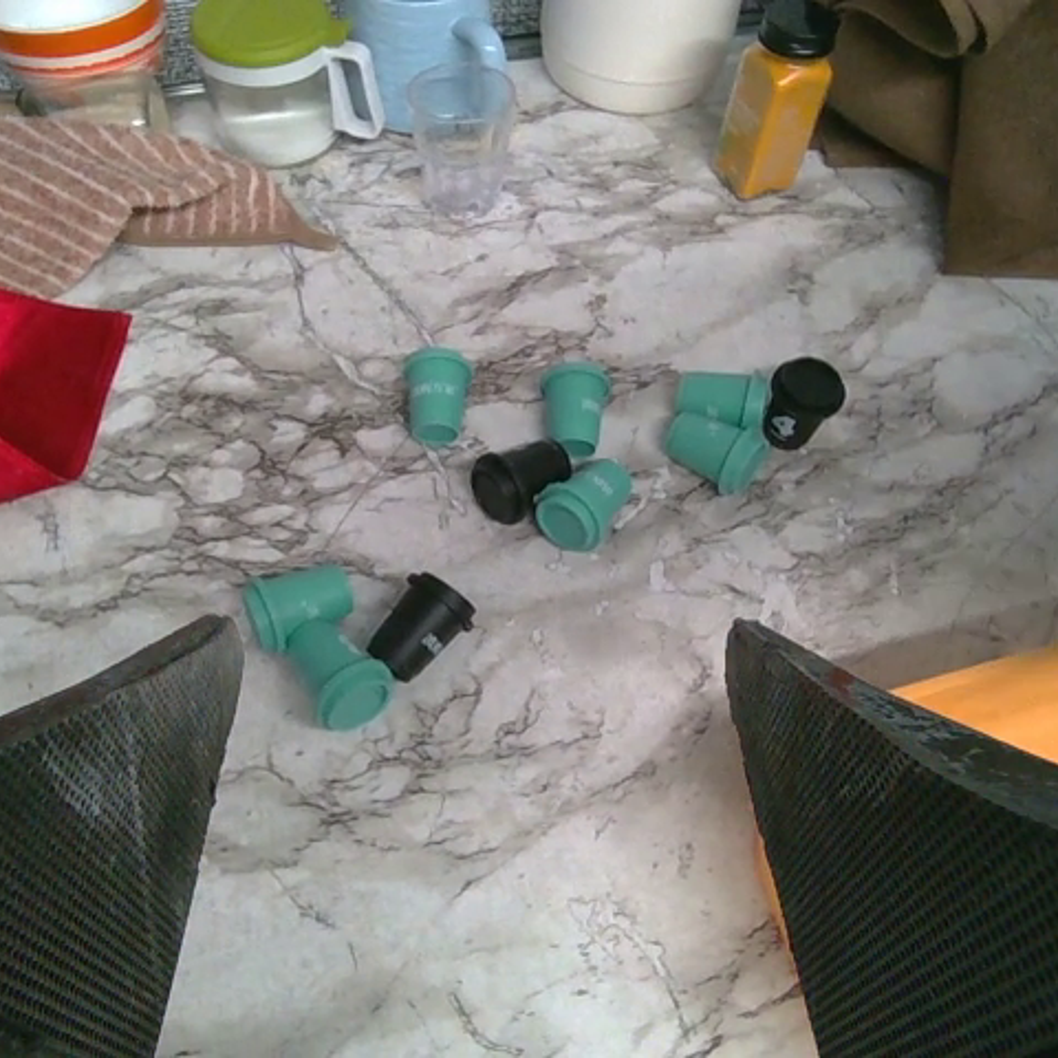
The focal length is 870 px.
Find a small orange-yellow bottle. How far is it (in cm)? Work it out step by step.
Location: (785, 71)
Endpoints: (735, 87), (820, 111)
Apparent size = √((820 − 735)² + (111 − 87)²) = 88 px
Real size ≈ 5.2 cm
Distance = focal length × real size ÷ apparent size = 870 × 5.2 ÷ 88 = 51.4 cm
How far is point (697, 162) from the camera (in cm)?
57.9
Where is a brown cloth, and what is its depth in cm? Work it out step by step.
Location: (20, 199)
Endpoints: (87, 272), (99, 124)
Apparent size = √((99 − 87)² + (272 − 124)²) = 148 px
Real size ≈ 8.6 cm
Distance = focal length × real size ÷ apparent size = 870 × 8.6 ÷ 148 = 50.6 cm
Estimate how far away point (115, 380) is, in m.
0.47
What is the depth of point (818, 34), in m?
0.48
